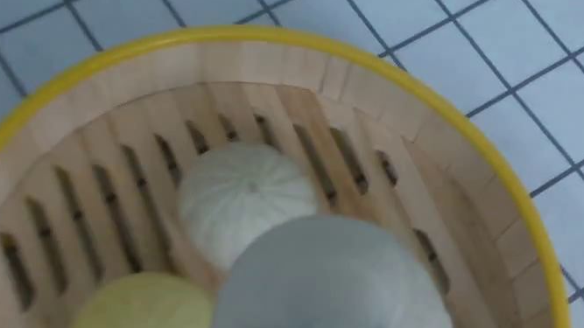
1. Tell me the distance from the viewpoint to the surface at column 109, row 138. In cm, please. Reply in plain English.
The camera is separated from the surface at column 109, row 138 by 32.9 cm.
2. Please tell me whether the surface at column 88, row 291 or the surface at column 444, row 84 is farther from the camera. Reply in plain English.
Looking at the surface at column 88, row 291 and the surface at column 444, row 84, the one further back is the surface at column 444, row 84.
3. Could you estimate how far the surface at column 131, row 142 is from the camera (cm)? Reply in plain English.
Looking through the camera, the surface at column 131, row 142 is about 33.1 cm away.
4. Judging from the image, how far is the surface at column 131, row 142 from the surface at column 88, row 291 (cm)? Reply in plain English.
The Euclidean distance from the surface at column 131, row 142 to the surface at column 88, row 291 measures 6.5 cm.
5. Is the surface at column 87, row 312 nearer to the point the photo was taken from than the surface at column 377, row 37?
yes
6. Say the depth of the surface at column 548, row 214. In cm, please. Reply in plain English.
The estimated depth of the surface at column 548, row 214 from the camera is 37.0 cm.
